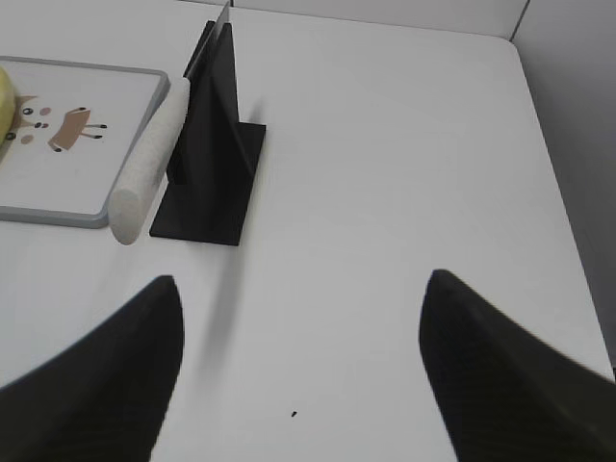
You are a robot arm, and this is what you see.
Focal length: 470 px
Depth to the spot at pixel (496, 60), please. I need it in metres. Roughly 0.611 m.
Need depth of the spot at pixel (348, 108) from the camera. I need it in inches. It's about 21.0 in away.
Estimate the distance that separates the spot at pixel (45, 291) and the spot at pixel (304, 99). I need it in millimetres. About 322 mm.
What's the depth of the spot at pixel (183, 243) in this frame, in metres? Its depth is about 0.408 m.
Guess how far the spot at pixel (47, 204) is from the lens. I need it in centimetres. About 41.9 cm.
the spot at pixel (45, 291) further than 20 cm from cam yes
